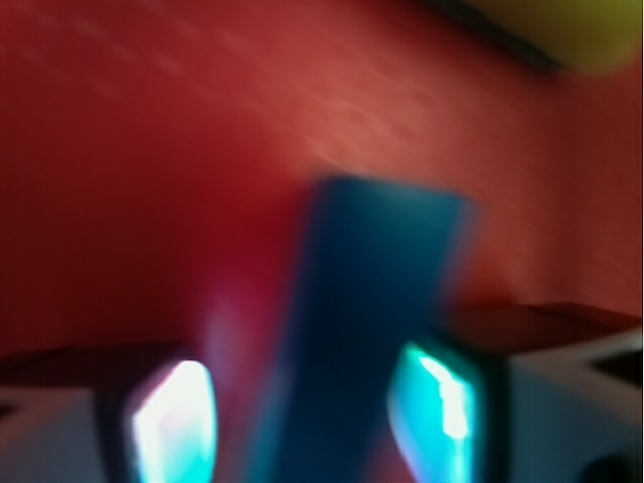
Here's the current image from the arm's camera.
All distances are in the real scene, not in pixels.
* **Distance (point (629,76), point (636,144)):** 19 mm
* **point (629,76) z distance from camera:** 78 mm
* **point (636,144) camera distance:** 82 mm
